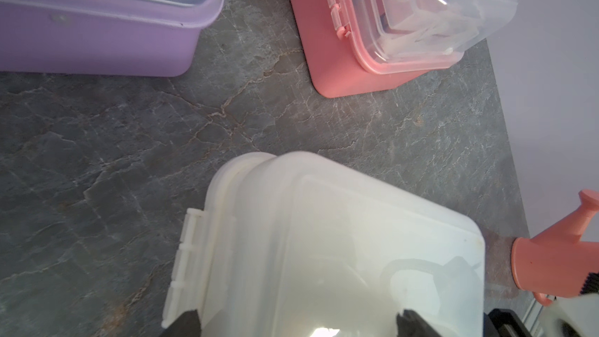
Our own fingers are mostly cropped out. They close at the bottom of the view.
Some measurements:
From the tips of the fingers, how far forward along the approach axis is the lid at (416, 24) in millimeters?

142mm

how far is the pink toolbox at (381, 33) away from the gripper tips
Measure in millimeters.

190mm

which direction should the robot hand go, and how much, to face the purple toolbox at (123, 29) straight on
Measure in millimeters.

Left 83mm, up 102mm

